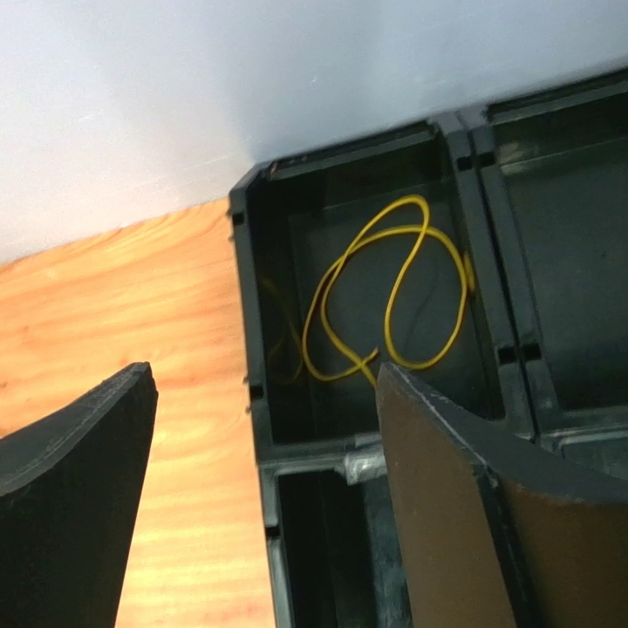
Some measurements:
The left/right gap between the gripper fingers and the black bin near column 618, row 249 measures 19 centimetres right.
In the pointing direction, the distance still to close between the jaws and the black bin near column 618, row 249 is 14 centimetres.
